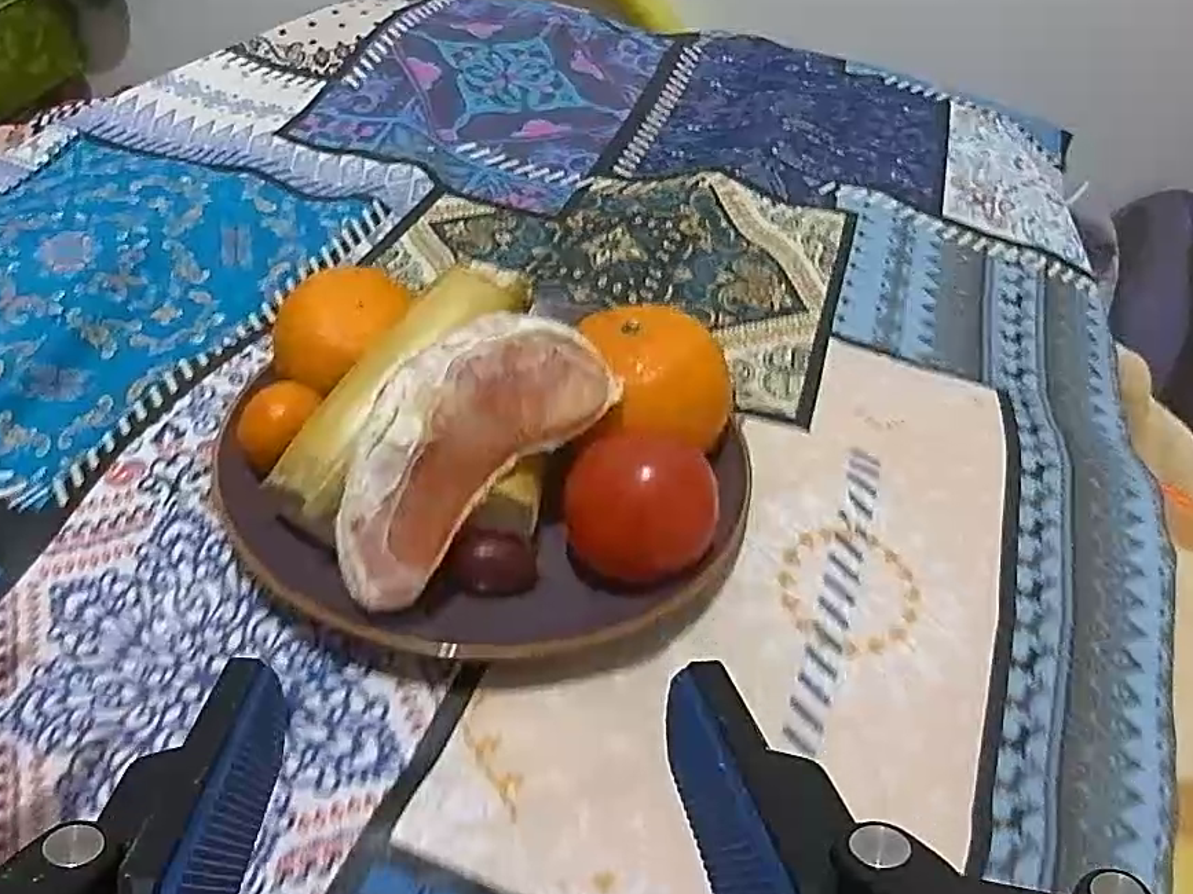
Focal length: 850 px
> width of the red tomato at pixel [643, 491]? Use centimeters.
4.8cm
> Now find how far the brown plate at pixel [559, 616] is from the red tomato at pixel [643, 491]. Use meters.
Best guess: 0.046m.
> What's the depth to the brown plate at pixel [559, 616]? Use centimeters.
Approximately 25.6cm.
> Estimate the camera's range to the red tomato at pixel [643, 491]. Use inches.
Estimated at 9.8in.
